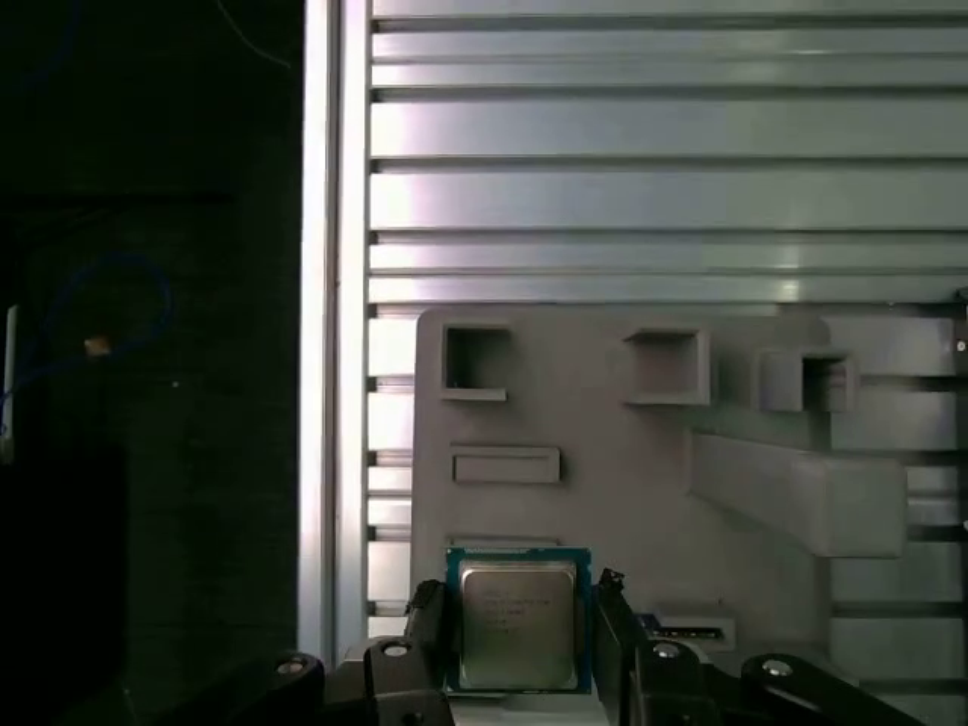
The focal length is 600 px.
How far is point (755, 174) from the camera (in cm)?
32.6
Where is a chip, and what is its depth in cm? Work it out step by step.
Position in the image: (522, 598)
Edge pixels: (518, 549), (518, 690)
Size in the image = 690 - 549 = 141 px
True size: about 3.5 cm
Distance from the camera = focal length * true size / size in the image = 600 * 3.5 / 141 = 14.9 cm
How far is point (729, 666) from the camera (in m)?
0.312
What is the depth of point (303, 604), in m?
0.320
